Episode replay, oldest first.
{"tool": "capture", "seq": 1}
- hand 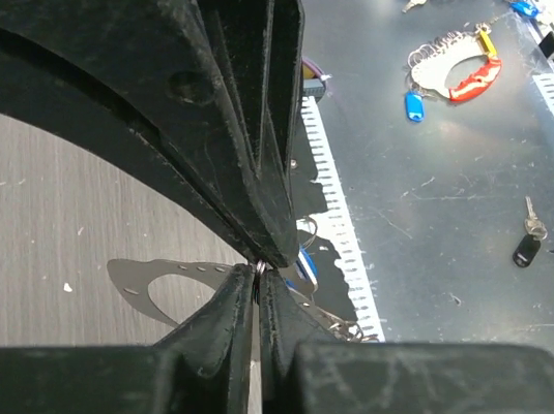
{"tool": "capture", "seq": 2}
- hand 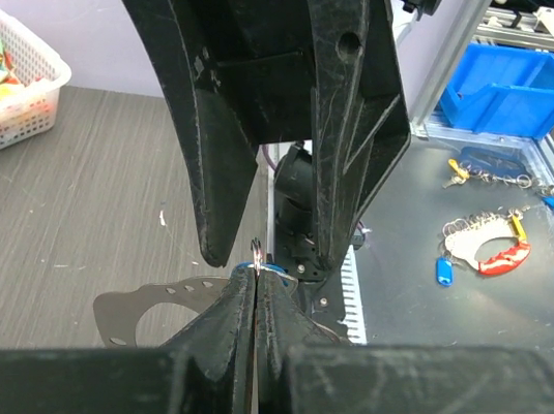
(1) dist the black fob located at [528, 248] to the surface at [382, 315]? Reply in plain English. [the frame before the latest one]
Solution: It comes to 20.5 centimeters.
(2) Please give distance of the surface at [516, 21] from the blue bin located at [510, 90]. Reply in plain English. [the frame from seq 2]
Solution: My estimate is 57.1 centimeters.
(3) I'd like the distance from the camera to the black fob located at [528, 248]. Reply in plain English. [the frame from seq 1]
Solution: 53.8 centimeters, roughly.
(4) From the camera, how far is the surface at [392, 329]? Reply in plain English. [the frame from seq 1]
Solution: Its depth is about 47.9 centimeters.
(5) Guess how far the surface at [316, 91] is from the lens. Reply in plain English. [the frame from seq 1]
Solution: It's roughly 61.1 centimeters from the lens.
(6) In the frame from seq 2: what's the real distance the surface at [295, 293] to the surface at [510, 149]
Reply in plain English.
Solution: The distance is about 57.8 centimeters.
